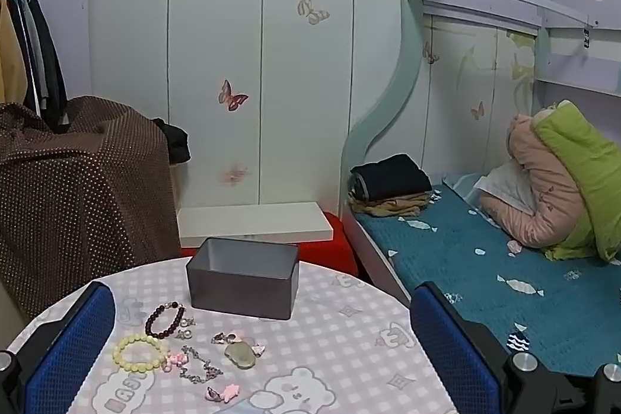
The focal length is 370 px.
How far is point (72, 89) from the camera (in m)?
1.379
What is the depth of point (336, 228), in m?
1.549
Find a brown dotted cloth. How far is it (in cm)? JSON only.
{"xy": [70, 209], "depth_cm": 82.9}
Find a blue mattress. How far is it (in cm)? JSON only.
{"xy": [481, 292], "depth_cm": 89.6}
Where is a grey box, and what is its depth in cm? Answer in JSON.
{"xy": [251, 279], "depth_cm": 45.6}
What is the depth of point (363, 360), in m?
0.384
